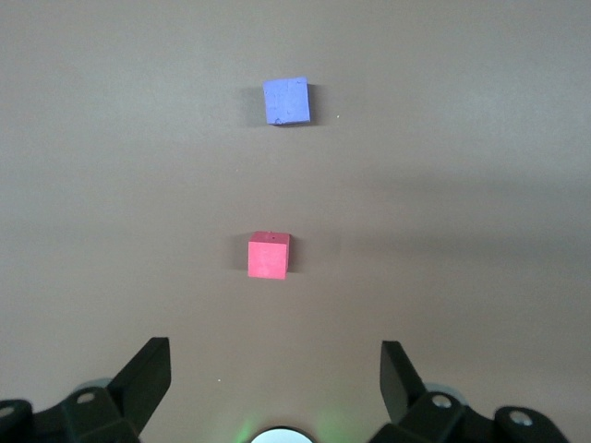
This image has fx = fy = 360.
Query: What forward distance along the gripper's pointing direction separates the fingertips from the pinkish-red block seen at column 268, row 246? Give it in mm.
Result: 393
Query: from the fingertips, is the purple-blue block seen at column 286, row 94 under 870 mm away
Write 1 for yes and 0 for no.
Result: 1
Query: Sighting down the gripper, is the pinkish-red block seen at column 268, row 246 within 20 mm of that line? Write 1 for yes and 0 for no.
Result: 0
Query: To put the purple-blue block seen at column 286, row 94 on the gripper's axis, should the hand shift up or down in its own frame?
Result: up
